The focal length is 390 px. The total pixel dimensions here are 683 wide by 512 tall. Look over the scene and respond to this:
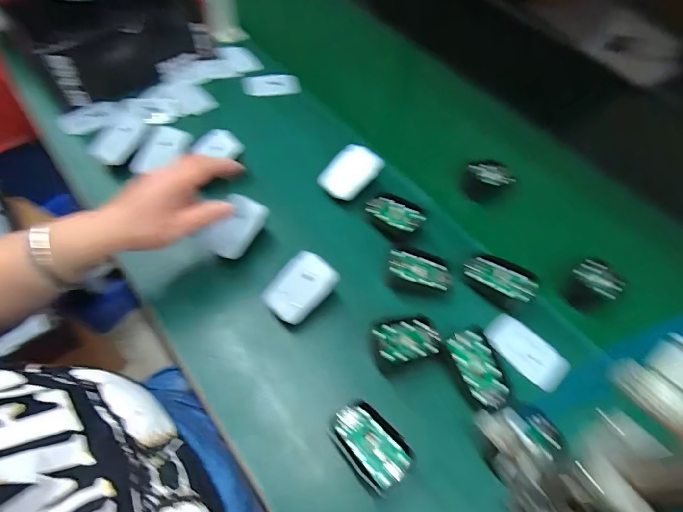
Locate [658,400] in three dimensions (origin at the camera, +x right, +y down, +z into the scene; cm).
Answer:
(8.5, 3.9, 10.5)

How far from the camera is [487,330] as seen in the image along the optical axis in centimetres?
42.2

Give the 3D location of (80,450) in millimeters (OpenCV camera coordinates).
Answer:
(-151, 113, 234)

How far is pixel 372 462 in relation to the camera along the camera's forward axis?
1.081 feet

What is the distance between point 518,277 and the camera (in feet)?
1.379

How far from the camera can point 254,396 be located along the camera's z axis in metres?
0.381

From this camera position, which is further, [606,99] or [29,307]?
[606,99]

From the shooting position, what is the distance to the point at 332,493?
352 mm

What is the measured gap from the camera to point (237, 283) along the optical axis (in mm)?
459

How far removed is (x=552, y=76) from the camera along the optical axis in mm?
693

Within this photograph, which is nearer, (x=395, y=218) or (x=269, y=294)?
(x=269, y=294)

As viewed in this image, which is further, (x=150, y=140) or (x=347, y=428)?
(x=150, y=140)

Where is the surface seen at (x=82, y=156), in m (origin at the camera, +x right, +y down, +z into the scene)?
(-0.317, -0.123, 0.485)

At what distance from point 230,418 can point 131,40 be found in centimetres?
51.6

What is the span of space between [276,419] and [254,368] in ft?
0.178

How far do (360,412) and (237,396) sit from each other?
0.389 ft

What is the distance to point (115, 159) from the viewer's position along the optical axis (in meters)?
0.486

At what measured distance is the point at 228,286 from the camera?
1.497ft

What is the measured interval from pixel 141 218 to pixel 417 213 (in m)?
0.285

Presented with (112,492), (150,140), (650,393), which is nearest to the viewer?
(650,393)

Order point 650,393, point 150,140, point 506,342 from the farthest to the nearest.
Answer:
point 150,140 > point 506,342 > point 650,393

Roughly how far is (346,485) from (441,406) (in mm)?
111

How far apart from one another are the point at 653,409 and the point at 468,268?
1.113 feet
